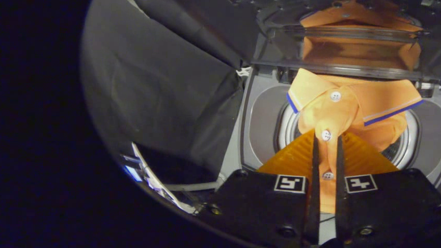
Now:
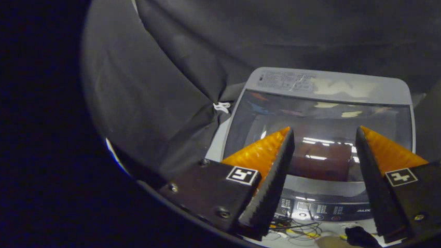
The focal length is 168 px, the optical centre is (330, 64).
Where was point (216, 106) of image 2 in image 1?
[239, 72]
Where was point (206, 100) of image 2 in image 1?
[228, 68]
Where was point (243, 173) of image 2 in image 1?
on the gripper
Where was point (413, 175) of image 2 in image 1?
on the gripper
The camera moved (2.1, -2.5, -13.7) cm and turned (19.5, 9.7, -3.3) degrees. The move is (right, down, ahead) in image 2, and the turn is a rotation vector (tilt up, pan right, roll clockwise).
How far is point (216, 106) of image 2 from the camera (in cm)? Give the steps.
Same point in image 1: (239, 72)
Lens distortion: too large to triangulate
Estimated depth: about 95.4 cm
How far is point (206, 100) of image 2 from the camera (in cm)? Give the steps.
Same point in image 1: (228, 68)
Lens distortion: too large to triangulate
Estimated depth: about 86.3 cm
